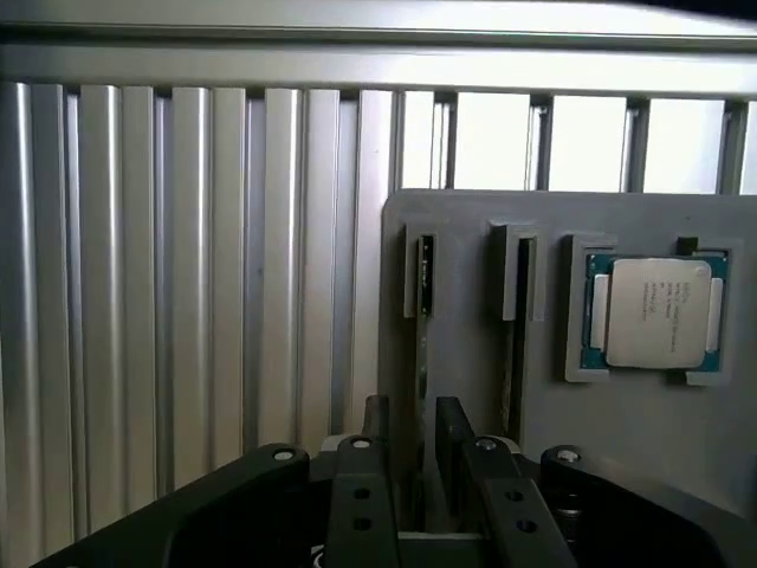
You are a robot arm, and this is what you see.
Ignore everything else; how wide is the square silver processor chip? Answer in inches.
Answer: Around 1.5 inches.
